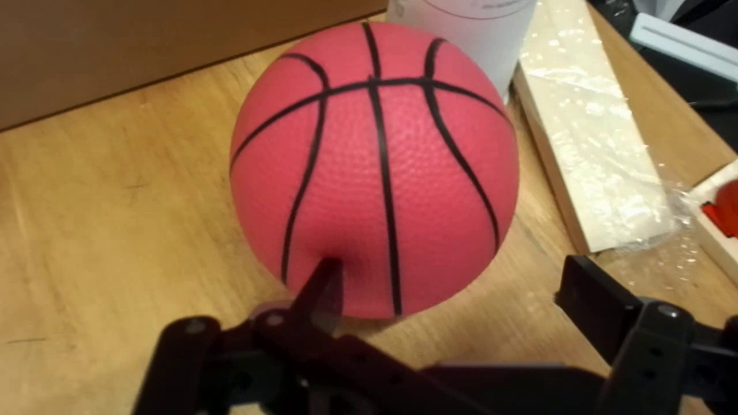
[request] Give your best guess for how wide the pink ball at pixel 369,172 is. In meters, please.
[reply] Approximately 0.106 meters.
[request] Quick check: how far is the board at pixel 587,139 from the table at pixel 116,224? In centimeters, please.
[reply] I'd say 25.9 centimeters.
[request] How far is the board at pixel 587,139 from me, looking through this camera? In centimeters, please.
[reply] 23.2 centimeters or so.
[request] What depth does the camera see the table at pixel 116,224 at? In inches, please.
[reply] The table at pixel 116,224 sits about 8.9 inches away.
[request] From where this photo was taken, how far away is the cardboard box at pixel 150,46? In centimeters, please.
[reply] Estimated at 23.2 centimeters.
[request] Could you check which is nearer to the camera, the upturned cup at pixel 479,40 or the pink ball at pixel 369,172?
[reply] Should be the pink ball.
